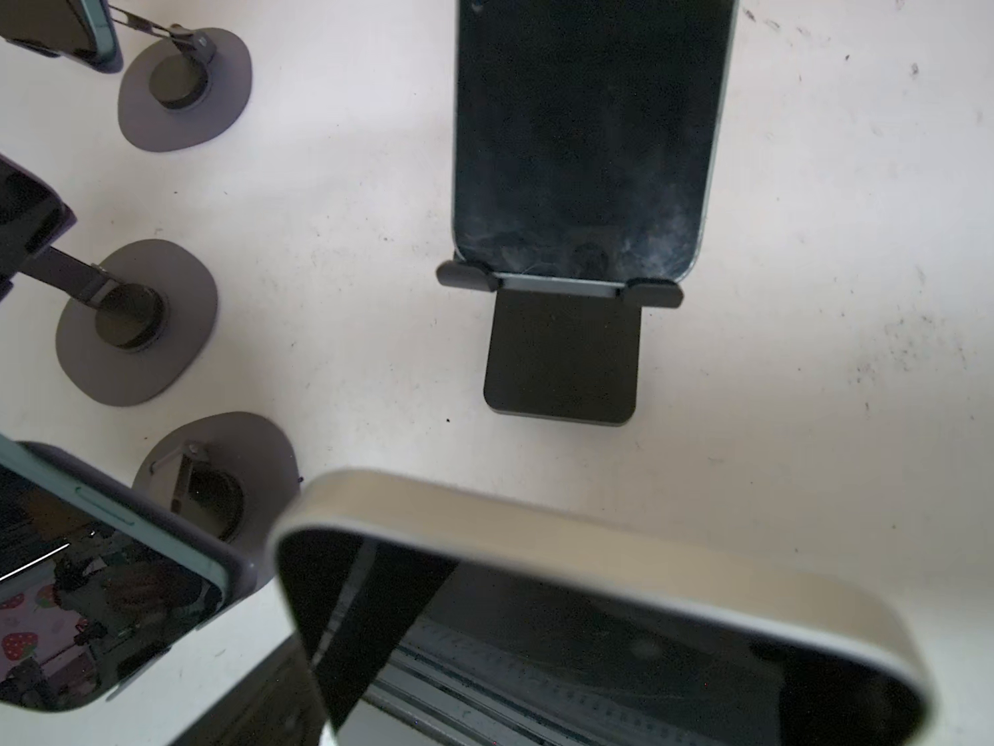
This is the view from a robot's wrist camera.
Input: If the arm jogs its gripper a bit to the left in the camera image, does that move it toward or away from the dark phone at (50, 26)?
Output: Toward
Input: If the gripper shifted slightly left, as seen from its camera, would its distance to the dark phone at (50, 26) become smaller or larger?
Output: Smaller
